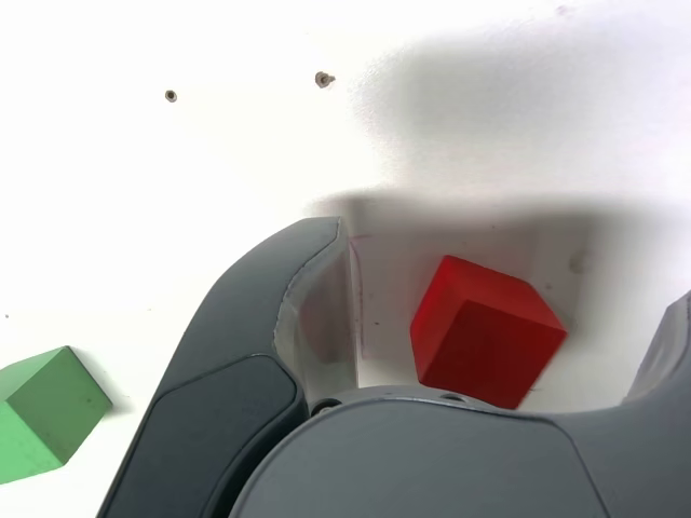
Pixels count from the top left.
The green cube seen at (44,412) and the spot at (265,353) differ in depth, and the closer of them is the spot at (265,353).
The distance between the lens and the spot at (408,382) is 206 millimeters.
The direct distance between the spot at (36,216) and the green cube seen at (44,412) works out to 86 millimeters.
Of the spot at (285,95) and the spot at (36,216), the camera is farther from the spot at (36,216).
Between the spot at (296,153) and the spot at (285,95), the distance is 22 millimeters.
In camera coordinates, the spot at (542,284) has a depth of 181 millimeters.
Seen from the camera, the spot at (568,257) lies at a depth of 176 millimeters.
